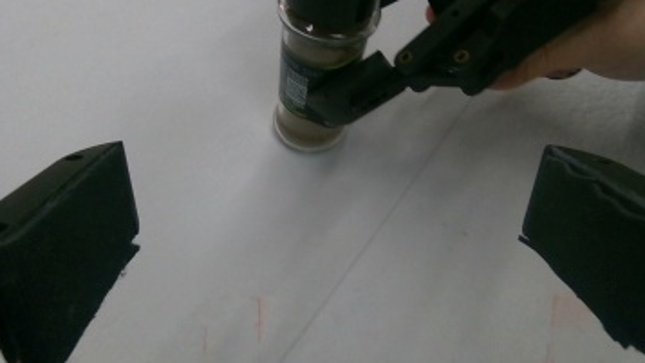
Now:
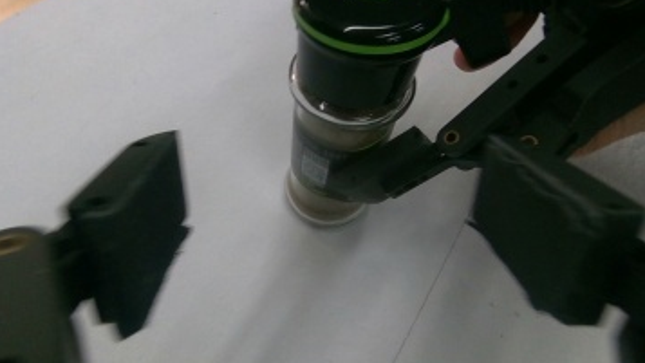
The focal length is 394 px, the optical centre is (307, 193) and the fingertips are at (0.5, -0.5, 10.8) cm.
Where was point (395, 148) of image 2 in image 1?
[362, 67]
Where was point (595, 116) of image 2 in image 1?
[517, 37]
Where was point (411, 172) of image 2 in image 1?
[373, 89]
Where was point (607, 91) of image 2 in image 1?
[525, 14]
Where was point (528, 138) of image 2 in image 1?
[462, 53]
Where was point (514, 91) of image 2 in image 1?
[456, 18]
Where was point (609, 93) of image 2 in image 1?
[527, 16]
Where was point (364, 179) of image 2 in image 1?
[334, 94]
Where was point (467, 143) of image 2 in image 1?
[417, 61]
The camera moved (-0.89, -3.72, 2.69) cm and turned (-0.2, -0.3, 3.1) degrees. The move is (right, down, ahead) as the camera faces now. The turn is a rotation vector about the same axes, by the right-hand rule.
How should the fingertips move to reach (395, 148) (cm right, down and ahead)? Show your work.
Match in image 1: (362, 67)
Lens distortion: small
Corrected for the turn = (362, 67) rotated by (0.2, 0.3, -3.1) degrees = (357, 63)
Parallax in y = 63 - 148 = -85 px
Pixels from centre = 63 - 193 = -130 px
Depth = (focal length * move down - pixels from centre * move ahead) / parallax = (394 * (-3.72) - (-130) * 2.69) / (-85) = (-1465.68 - (-349.7)) / (-85) = -1115.98 / (-85) = 13.1 cm
Right of the camera = (x - centre x) * depth / focal length = (395 - 307) * 13.1 / 394 = 2.9 cm
Down from the camera = (y - centre y) * depth / focal length = (148 - 193) * 13.1 / 394 = -1.5 cm
From the fingertips = (right, down, depth) - fingertips = (2.9, -1.5, 13.1) - (0.5, -0.5, 10.8) = (2.4, -1.0, 2.3) cm
Between the fingers? no
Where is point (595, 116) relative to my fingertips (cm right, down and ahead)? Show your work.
Match in image 1: (517, 37)
Lens distortion: small
Corrected for the turn = (517, 37) rotated by (0.2, 0.3, -3.1) degrees = (511, 24)
Parallax in y = 24 - 116 = -92 px
Pixels from centre = 24 - 193 = -169 px
Depth = (focal length * move down - pixels from centre * move ahead) / parallax = (394 * (-3.72) - (-169) * 2.69) / (-92) = (-1465.68 - (-454.61)) / (-92) = -1011.07 / (-92) = 11.0 cm
Right of the camera = (x - centre x) * depth / focal length = (595 - 307) * 11.0 / 394 = 8.0 cm
Down from the camera = (y - centre y) * depth / focal length = (116 - 193) * 11.0 / 394 = -2.1 cm
From the fingertips = (right, down, depth) - fingertips = (8.0, -2.1, 11.0) - (0.5, -0.5, 10.8) = (7.5, -1.6, 0.2) cm
Between the fingers? no
